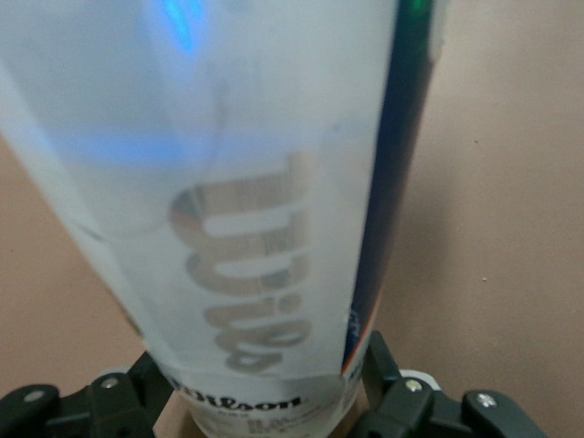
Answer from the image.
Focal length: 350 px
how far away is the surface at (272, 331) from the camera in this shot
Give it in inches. 3.5in
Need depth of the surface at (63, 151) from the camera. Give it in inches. 2.4in
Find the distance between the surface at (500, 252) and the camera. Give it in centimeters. 22.7cm
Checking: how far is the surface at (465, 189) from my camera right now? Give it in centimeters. 27.1cm
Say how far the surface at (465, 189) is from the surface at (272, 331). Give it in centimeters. 23.5cm
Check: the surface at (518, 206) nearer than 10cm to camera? No
